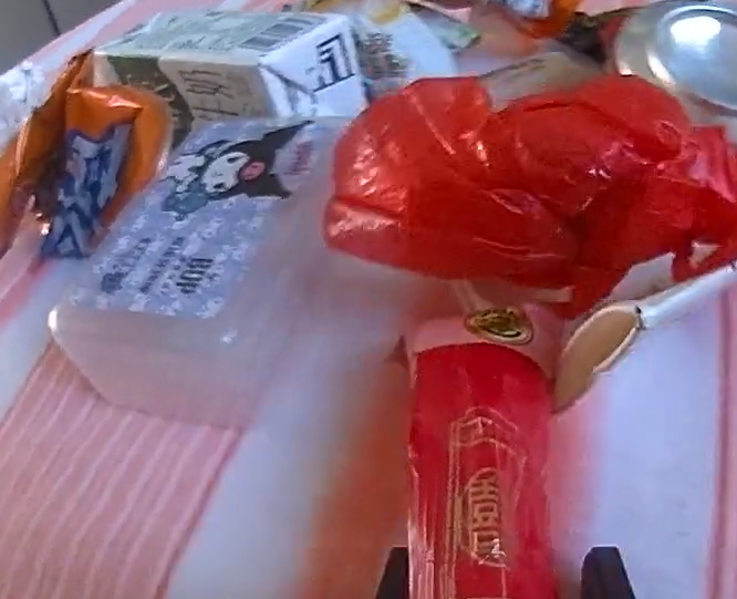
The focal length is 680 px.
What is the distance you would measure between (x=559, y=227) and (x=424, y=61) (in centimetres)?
13.3

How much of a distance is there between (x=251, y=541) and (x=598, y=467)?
7.8cm

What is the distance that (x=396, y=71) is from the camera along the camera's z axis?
238 millimetres

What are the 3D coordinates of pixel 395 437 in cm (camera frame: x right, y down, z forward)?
(0.6, 3.1, 15.3)

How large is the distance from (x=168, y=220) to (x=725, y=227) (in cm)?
14.1

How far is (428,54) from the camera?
0.244 metres

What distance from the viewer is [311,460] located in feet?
0.507

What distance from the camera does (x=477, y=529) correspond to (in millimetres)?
104

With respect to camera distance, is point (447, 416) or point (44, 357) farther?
point (44, 357)

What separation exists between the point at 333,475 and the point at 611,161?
0.090m

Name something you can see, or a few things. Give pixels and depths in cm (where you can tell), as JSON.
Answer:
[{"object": "long red snack wrapper", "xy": [484, 505], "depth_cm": 10.7}, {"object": "clear plastic box", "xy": [196, 261]}, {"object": "silver lid", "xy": [727, 73], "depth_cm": 16.3}, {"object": "crumpled red plastic bag", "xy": [539, 184], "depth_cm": 13.4}]

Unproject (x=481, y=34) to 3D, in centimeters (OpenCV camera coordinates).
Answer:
(4.4, -11.3, 27.1)

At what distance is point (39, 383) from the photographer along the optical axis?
200 millimetres

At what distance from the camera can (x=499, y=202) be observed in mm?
135

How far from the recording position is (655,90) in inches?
5.41

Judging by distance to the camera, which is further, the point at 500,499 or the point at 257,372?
the point at 257,372

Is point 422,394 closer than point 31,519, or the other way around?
point 422,394

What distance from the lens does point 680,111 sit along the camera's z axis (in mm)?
132
